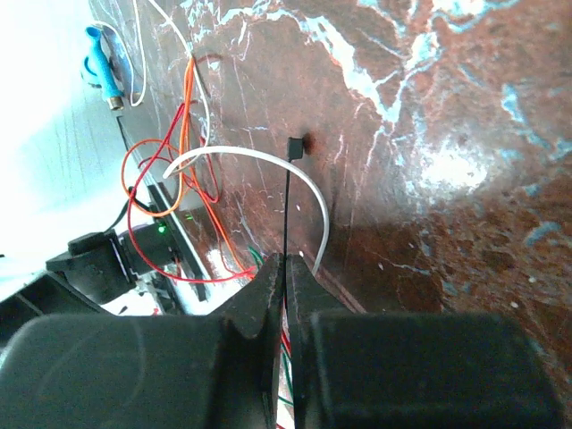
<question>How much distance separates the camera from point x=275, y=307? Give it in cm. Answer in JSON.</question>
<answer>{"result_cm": 9.6}</answer>
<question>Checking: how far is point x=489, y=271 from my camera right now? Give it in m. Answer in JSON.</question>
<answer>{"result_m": 0.079}</answer>
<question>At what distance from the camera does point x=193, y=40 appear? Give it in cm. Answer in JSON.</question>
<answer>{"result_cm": 19.0}</answer>
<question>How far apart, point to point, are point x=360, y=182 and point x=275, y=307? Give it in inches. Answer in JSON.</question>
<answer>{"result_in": 1.8}</answer>
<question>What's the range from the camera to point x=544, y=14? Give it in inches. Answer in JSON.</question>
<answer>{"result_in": 2.2}</answer>
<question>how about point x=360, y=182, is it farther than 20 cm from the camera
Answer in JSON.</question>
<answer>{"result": false}</answer>
